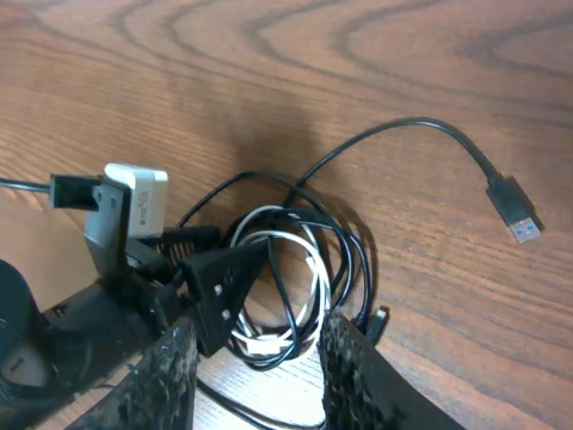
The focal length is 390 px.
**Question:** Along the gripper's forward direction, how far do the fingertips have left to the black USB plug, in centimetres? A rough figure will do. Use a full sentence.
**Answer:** Measured along the approach axis, the fingertips are short of the black USB plug by 16 cm.

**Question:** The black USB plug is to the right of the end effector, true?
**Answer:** Yes.

